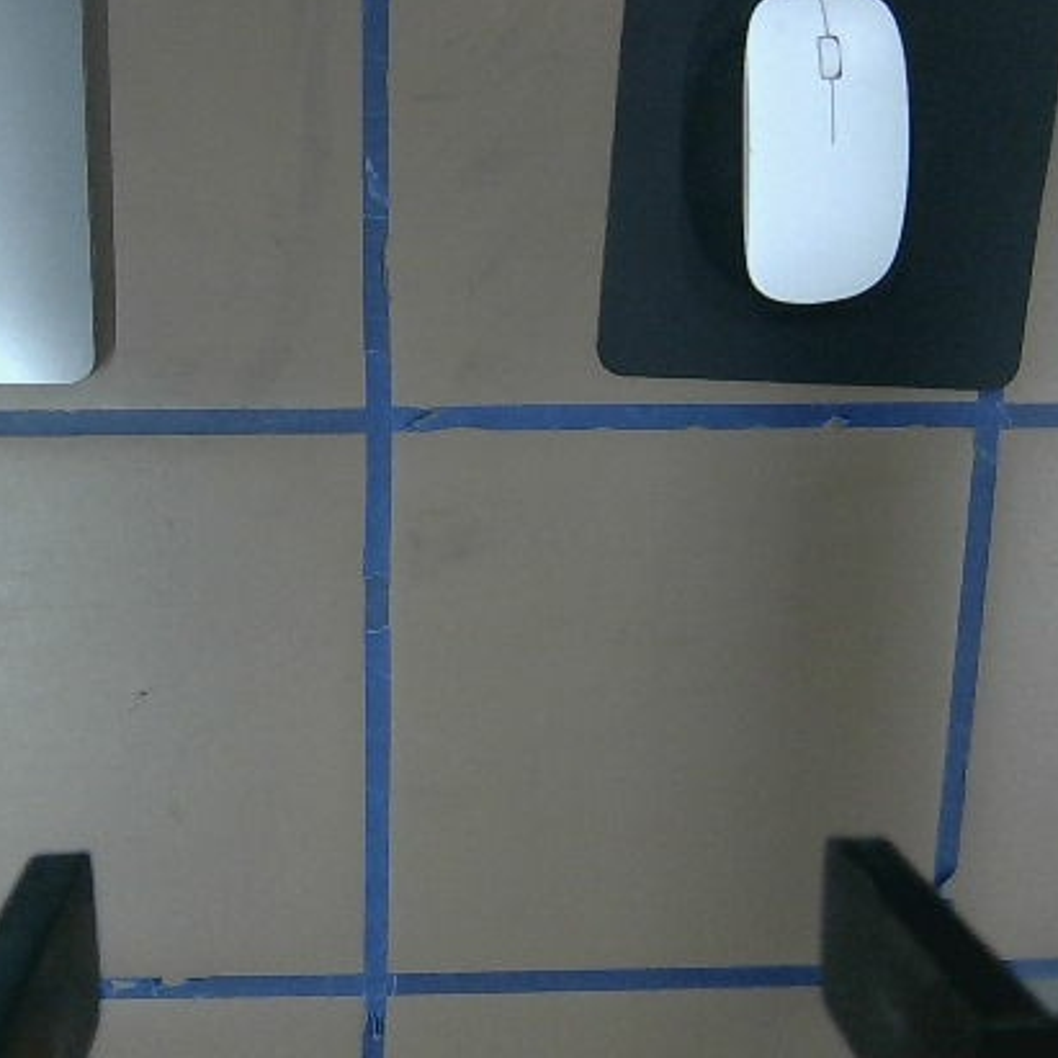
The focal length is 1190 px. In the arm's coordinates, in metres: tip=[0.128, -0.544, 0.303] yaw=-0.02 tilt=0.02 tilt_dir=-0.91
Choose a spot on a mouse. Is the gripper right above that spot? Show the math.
Mouse: pixel (827, 140)
Where the gripper would land: (386, 503)
Error right in the picture ≈ 0.155 m
Error up in the picture ≈ 0.132 m
Picture right, in the arm's axes = (cos(yaw), sin(yaw)) = (cos(-0.02), sin(-0.02)) = (1.000, -0.020)
Picture up, in the arm's axes = (-sin(yaw), cos(yaw)) = (0.020, 1.000)
Move = error right × picture right + error up × picture up = 0.155 × (1.000, -0.020) + 0.132 × (0.020, 1.000) = (0.158, 0.129) m
Goal = tip + move = (0.128, -0.544) + (0.158, 0.129) = (0.286, -0.415) m
Length of the move = √(0.158² + 0.129²) = 0.204 m
Lined up (within 0.02 m)? 0.204 ≥ 0.02, so no
